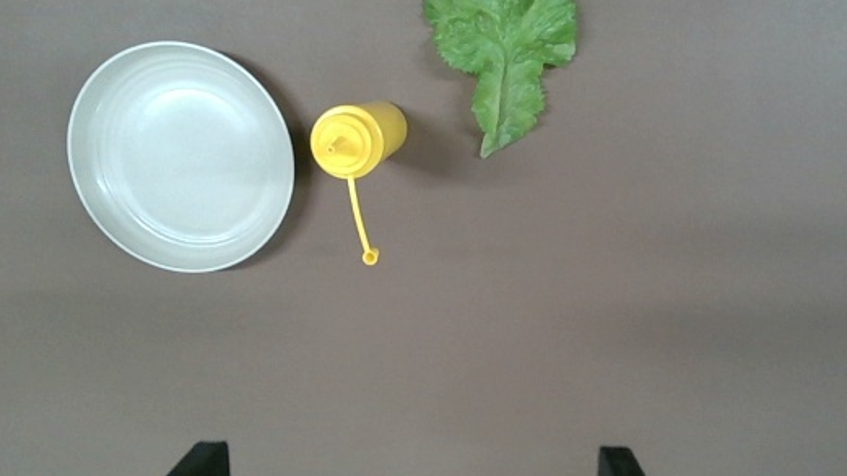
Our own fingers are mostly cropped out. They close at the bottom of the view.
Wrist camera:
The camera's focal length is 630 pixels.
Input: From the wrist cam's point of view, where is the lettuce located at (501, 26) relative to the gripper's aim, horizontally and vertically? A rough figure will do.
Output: 5 centimeters right; 18 centimeters up
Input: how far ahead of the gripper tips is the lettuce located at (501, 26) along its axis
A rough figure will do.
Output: about 36 centimeters
